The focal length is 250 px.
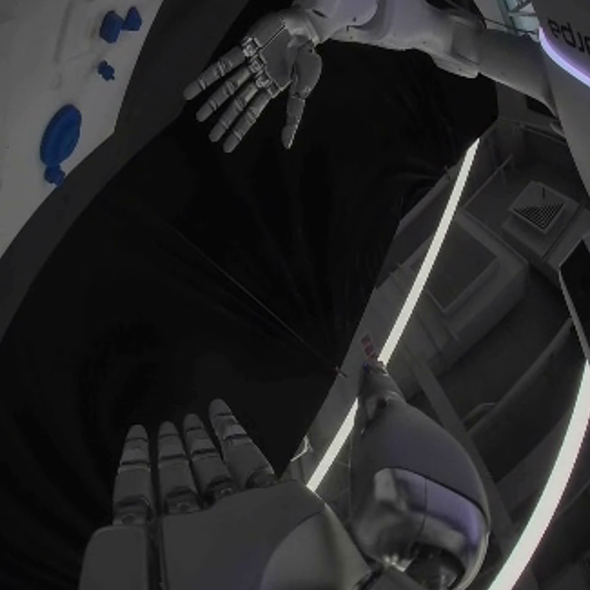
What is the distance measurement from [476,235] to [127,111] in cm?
288.1

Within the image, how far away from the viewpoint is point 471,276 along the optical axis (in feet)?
6.604

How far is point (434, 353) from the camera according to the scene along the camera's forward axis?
1949 mm

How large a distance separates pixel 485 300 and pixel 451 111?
134.8 cm

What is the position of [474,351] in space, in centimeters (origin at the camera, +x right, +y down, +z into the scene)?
(161.5, 34.6, 182.2)

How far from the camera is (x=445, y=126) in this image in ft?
3.656

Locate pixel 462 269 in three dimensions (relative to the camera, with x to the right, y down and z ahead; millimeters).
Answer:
(1663, -252, 2130)

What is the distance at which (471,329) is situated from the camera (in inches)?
71.82

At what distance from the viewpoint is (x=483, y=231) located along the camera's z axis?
2129mm

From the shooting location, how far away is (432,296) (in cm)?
222.1

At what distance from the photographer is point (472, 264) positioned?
2.063 meters

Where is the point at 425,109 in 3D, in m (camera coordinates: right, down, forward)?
(0.700, -0.821, 1.101)

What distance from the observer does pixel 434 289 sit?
222.9 cm

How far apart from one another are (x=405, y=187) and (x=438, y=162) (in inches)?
10.32

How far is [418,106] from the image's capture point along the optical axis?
3.604 ft
